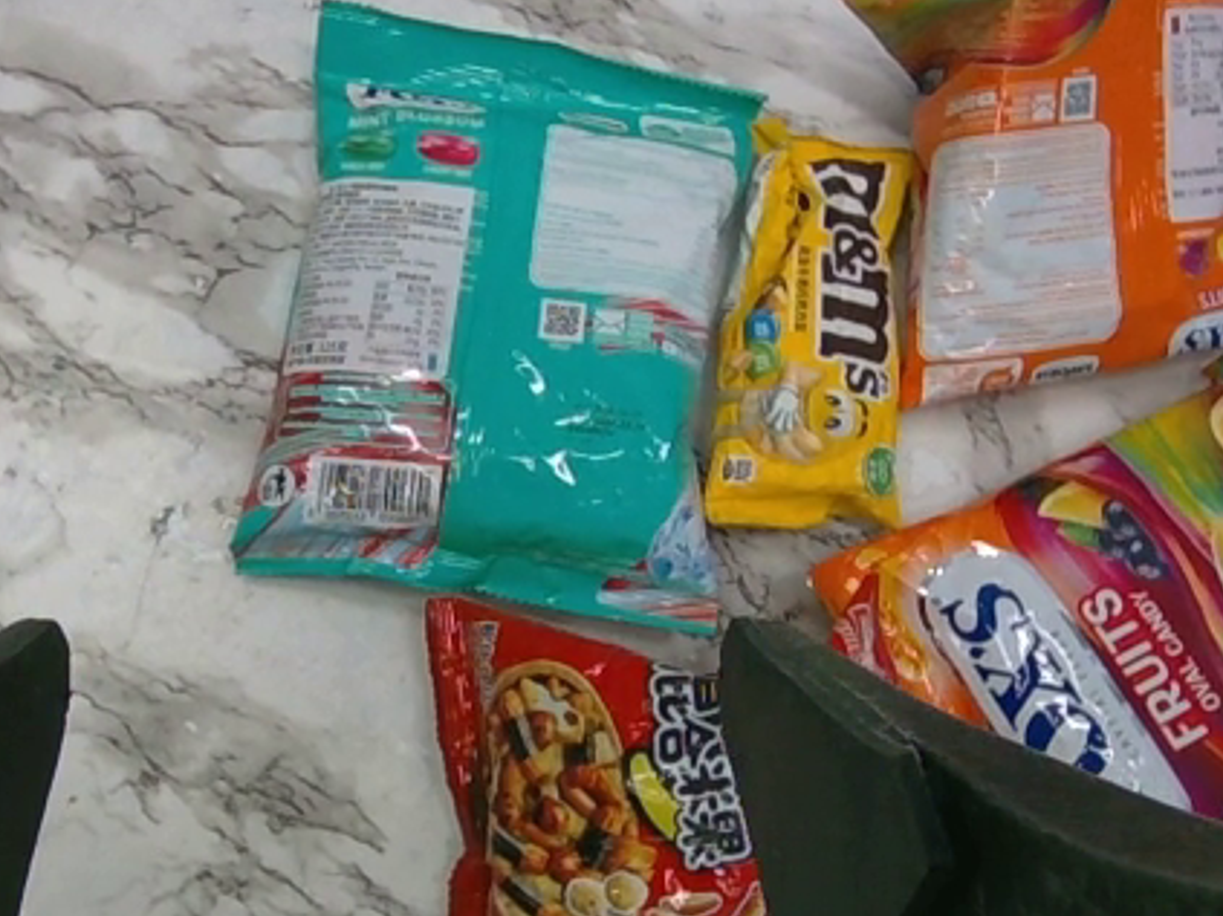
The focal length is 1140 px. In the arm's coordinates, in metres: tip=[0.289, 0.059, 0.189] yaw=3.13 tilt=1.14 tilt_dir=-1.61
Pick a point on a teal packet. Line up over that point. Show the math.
Teal packet: at (513, 322)
Where the gripper would land: (373, 723)
Error right in the picture: about 0.037 m
Error up in the picture: about 0.104 m
Picture right, in the arm's axes = (cos(yaw), sin(yaw)) = (cos(3.13), sin(3.13)) = (-1.000, 0.012)
Picture up, in the arm's axes = (-sin(yaw), cos(yaw)) = (-0.012, -1.000)
Move = error right * picture right + error up * picture up = 0.037 * (-1.000, 0.012) + 0.104 * (-0.012, -1.000) = (-0.038, -0.104) m
New position = tip + move = (0.289, 0.059) + (-0.038, -0.104) = (0.251, -0.045) m
Distance to move = sqrt((-0.038)^2 + (-0.104)^2) = 0.111 m
Lined up already (within 0.02 m)? 0.111 >= 0.02, so no
